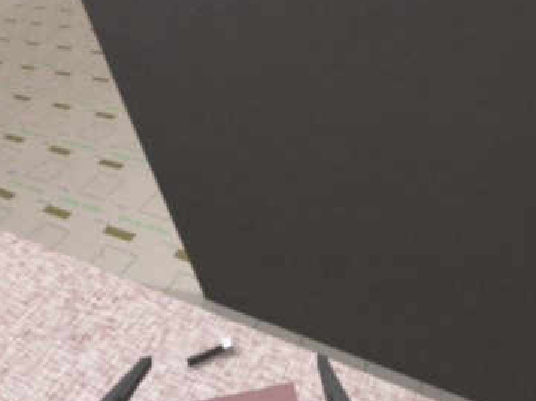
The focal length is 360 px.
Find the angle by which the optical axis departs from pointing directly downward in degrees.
47

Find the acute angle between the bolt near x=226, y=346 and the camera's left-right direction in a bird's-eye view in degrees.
22

